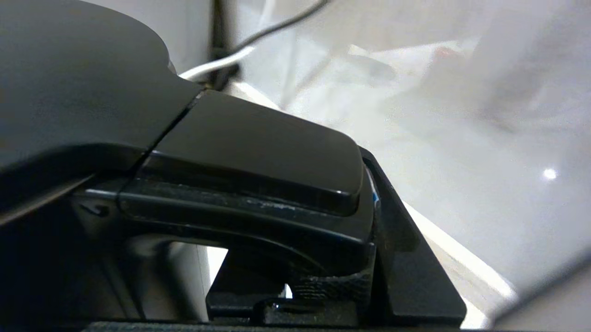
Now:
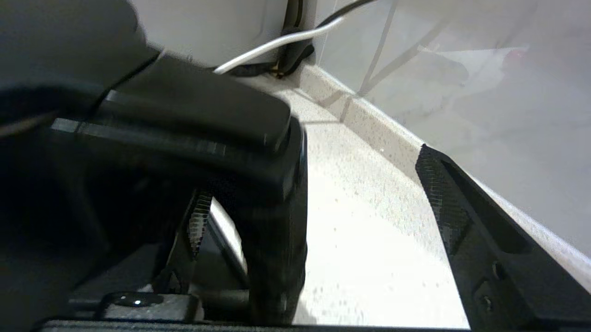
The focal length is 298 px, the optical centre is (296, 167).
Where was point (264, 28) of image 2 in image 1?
[191, 52]
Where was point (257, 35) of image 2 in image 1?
[184, 58]
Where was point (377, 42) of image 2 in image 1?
[288, 61]
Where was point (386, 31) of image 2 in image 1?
[293, 52]
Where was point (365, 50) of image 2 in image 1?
[280, 68]
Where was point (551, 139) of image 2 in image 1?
[421, 141]
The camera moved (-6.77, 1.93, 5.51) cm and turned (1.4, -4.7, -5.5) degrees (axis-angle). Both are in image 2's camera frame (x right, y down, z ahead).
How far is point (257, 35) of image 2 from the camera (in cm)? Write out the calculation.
Match in image 1: (184, 58)
Lens distortion: small
With the camera's turn undone = (184, 58) rotated by (-1.4, 4.7, 5.5) degrees = (222, 60)
Shift in x = 222 - 257 = -35 px
Pixels from centre = 222 - 296 = -74 px
Depth = (focal length · move right - pixels from centre · move ahead) / shift = (298 · (-6.77) - (-74) · 5.51) / (-35) = (-2017.46 - (-407.74)) / (-35) = -1609.72 / (-35) = 46.0 cm
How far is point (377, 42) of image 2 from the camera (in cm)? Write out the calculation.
Match in image 1: (288, 61)
Lens distortion: small
With the camera's turn undone = (288, 61) rotated by (-1.4, 4.7, 5.5) degrees = (322, 70)
Shift in x = 322 - 377 = -55 px
Pixels from centre = 322 - 296 = 26 px
Depth = (focal length · move right - pixels from centre · move ahead) / shift = (298 · (-6.77) - 26 · 5.51) / (-55) = (-2017.46 - 143.26) / (-55) = -2160.72 / (-55) = 39.3 cm
